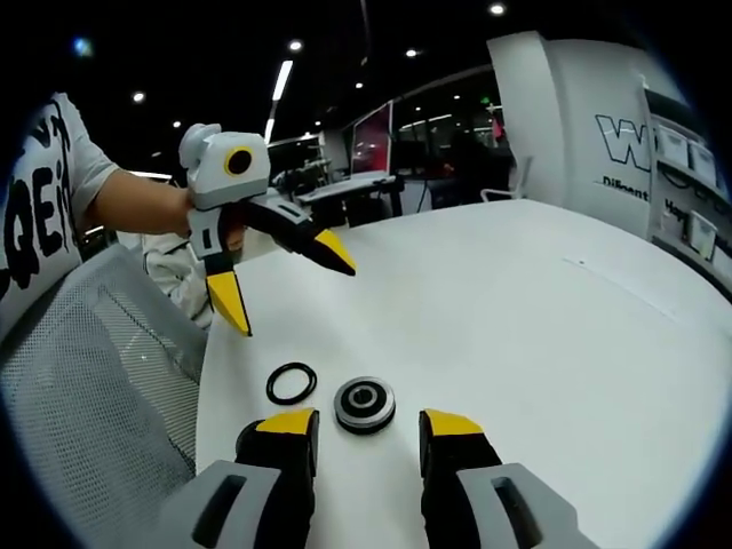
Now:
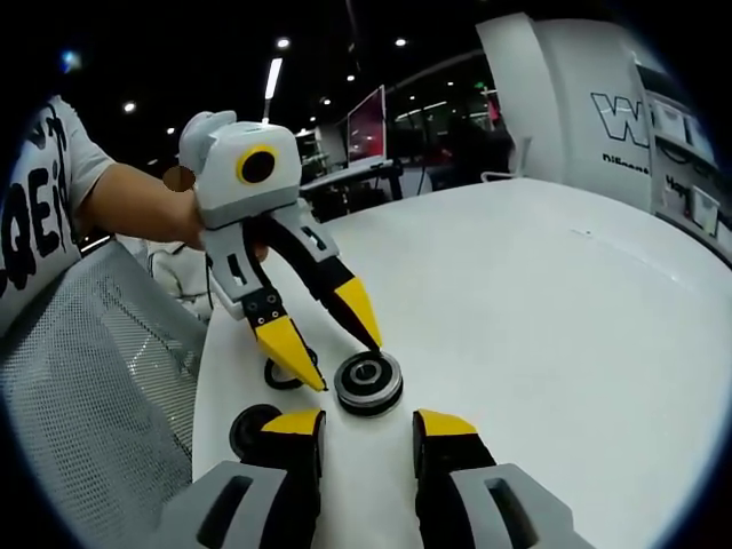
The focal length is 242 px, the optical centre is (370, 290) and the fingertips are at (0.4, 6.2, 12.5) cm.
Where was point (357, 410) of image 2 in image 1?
[354, 429]
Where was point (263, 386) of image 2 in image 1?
[265, 400]
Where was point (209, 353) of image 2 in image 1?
[210, 362]
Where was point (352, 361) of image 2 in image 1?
[350, 385]
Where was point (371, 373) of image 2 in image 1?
[367, 398]
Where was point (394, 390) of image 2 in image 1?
[387, 414]
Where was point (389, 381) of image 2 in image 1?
[383, 406]
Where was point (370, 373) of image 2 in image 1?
[366, 398]
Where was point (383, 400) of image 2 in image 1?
[378, 422]
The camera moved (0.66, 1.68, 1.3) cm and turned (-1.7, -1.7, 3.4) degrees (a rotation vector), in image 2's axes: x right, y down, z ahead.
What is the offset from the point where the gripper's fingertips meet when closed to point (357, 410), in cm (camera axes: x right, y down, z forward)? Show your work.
In image 1: (354, 429)
Lens distortion: significant, but it mostly cancels in the depth
Corrected for the turn = (354, 429) rotated by (1.7, 1.7, -3.4) degrees = (369, 420)
Shift in x = 369 - 357 = 12 px
Pixels from centre = 369 - 370 = -1 px
Depth = (focal length * move right - pixels from centre * move ahead) / shift = (242 * 0.66 - (-1) * 1.3) / 12 = (159.72 - (-1.3)) / 12 = 161.02 / 12 = 13.4 cm
Right of the camera ~ -0.8 cm
Down from the camera ~ 7.3 cm
From the fingertips = (right, down, depth) - fingertips = (-0.8, 7.3, 13.4) - (0.4, 6.2, 12.5) = (-1.2, 1.1, 0.9) cm
Is that point where the fingertips would close? maybe
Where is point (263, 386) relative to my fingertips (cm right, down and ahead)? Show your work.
In image 1: (265, 400)
Lens distortion: too large to triangulate
Depth by eye ~ 16.9 cm
Right of the camera ~ -8.5 cm
Down from the camera ~ 7.6 cm
From the fingertips = (right, down, depth) - fingertips = (-8.5, 7.6, 16.9) - (0.4, 6.2, 12.5) = (-8.9, 1.4, 4.4) cm
Is that point where the fingertips would close? no
